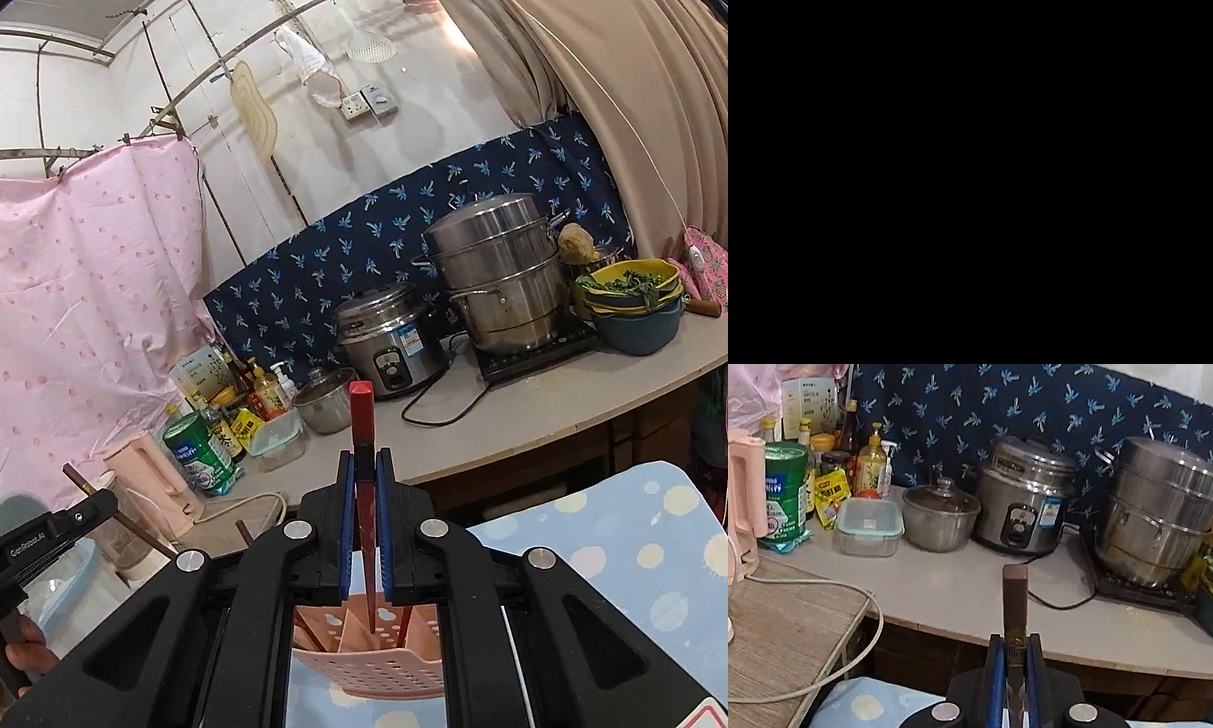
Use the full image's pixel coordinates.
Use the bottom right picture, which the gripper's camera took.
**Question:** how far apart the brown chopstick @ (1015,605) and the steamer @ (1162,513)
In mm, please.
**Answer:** Straight line: 688 mm.

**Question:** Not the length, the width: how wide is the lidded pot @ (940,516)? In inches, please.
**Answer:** My estimate is 6.8 in.

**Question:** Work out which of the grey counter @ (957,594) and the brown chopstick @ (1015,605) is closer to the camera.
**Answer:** The brown chopstick is nearer.

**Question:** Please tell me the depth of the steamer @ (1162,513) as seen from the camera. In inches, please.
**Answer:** The camera is 27.8 in from the steamer @ (1162,513).

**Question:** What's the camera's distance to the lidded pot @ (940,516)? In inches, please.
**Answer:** The camera is 29.6 in from the lidded pot @ (940,516).

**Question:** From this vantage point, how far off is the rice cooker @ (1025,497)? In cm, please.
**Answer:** Depth: 79.1 cm.

